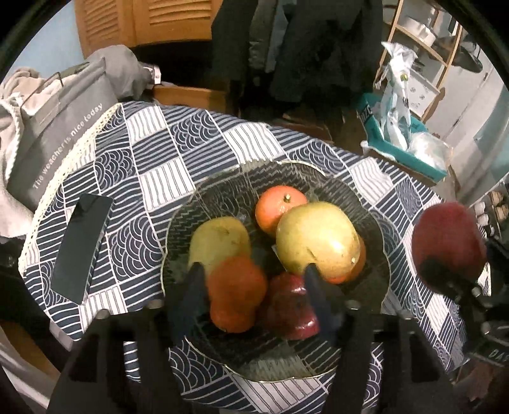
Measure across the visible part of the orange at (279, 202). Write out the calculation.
Actual size ≈ 5.8 cm
Edges: (258, 225), (294, 188)
Apparent size = √((294 − 258)² + (225 − 188)²) = 52 px
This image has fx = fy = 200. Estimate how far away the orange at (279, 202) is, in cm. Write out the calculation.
Depth = focal length × actual size / apparent size = 200 × 5.8 / 52 = 22.3 cm
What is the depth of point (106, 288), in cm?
17.7
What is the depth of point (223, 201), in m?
0.253
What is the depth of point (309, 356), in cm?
16.9
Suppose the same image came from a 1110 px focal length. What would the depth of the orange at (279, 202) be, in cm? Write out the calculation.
Depth = focal length × actual size / apparent size = 1110 × 5.8 / 52 = 123.8 cm
